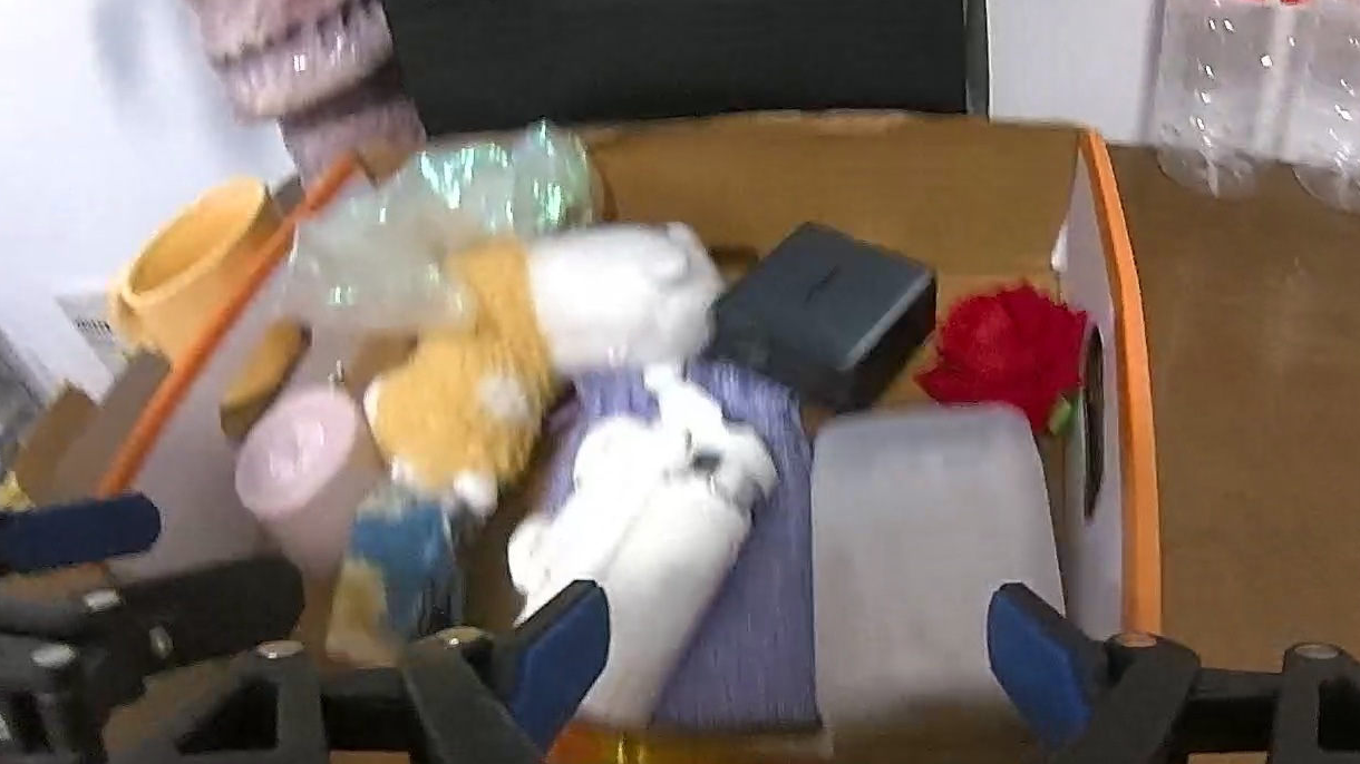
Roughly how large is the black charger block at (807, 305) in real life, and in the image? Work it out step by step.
Actual size ≈ 6.3 cm
Edges: (745, 275), (910, 354)
Size in the image = √((910 - 745)² + (354 - 275)²) = 183 px
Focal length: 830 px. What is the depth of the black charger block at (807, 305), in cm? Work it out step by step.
Depth = focal length · actual size / size in the image = 830 · 6.3 / 183 = 28.6 cm
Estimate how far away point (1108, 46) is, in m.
0.366
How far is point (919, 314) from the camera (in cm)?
28.3
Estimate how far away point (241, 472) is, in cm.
24.1
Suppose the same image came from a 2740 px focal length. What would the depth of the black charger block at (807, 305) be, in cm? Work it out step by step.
Depth = focal length · actual size / size in the image = 2740 · 6.3 / 183 = 94.3 cm
